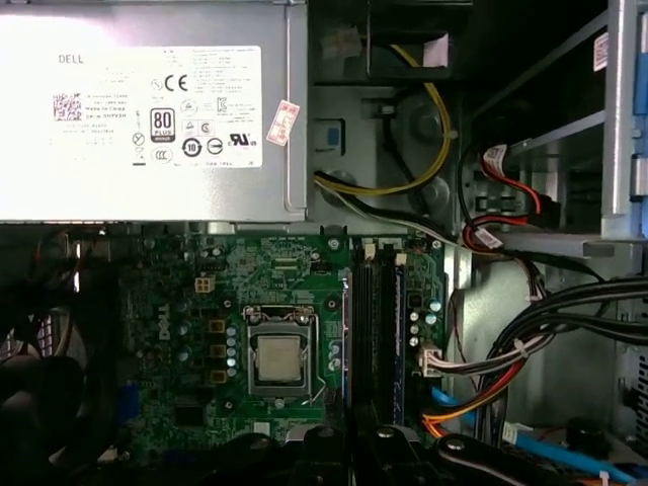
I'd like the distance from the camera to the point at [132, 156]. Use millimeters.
142 millimeters
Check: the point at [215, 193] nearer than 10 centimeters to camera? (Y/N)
N
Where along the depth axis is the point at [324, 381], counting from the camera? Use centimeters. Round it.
29 centimeters
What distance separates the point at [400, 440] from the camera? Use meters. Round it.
0.10 meters
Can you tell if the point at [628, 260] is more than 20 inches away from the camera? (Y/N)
N
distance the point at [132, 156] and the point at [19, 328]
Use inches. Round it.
4 inches
